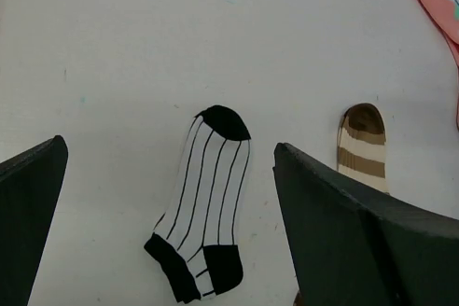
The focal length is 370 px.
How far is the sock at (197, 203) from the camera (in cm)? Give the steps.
Real span ≈ 19.4 cm
Edge pixels: (191, 300), (203, 112)
Span in pixels = √((203 - 191)² + (300 - 112)²) = 188 px
Distance = focal length · real span / span in pixels = 370 · 19.4 / 188 = 38.2 cm
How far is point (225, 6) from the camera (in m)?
0.497
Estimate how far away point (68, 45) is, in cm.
40.0
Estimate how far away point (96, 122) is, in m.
0.379
